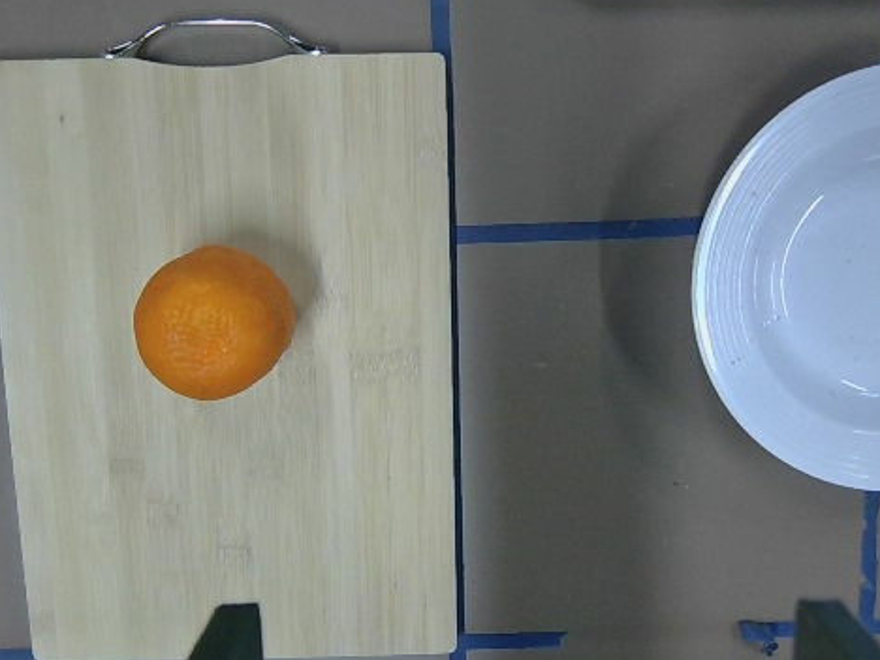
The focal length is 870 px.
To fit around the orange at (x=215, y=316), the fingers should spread 7.4 cm.
